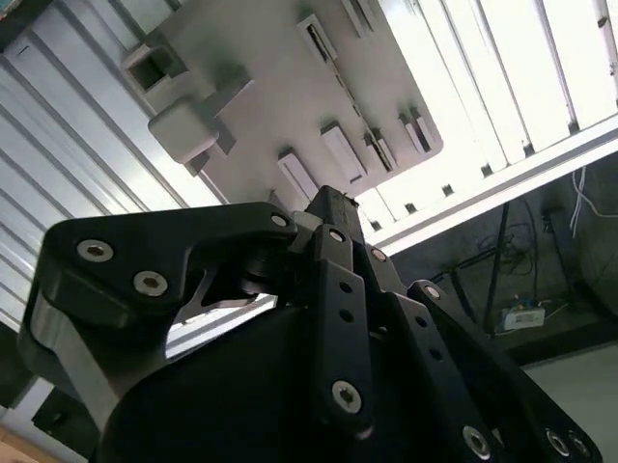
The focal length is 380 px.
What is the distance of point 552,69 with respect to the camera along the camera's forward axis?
31.7 centimetres

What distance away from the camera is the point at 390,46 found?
0.31 metres

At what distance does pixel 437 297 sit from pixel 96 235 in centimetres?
9.5

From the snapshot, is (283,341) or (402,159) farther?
(402,159)

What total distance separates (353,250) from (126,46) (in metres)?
0.30

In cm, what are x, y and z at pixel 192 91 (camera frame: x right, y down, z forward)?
(-10.0, -12.1, 33.2)

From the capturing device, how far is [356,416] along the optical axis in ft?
0.20

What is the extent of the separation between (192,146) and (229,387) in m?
0.17

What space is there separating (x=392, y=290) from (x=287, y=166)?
259 millimetres

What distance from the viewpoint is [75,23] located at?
314mm

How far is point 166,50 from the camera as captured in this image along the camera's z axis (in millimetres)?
308

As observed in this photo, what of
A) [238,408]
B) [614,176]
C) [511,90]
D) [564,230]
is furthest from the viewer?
[564,230]

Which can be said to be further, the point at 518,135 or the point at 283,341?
the point at 518,135

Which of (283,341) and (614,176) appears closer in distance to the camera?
(283,341)

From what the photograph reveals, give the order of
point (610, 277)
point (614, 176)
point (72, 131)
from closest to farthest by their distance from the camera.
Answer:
1. point (72, 131)
2. point (614, 176)
3. point (610, 277)

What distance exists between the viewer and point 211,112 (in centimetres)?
22.5

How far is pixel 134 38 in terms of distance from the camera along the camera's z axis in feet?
1.04

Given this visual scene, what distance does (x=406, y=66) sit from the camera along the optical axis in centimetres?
31.4

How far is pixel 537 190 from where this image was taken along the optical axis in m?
1.26

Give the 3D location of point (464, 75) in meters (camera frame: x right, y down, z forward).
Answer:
(0.134, -0.131, 0.323)

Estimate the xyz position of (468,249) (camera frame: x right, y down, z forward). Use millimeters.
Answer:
(585, 72, 1382)

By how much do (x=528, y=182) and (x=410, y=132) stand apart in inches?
5.56

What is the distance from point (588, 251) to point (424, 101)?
1.40 metres
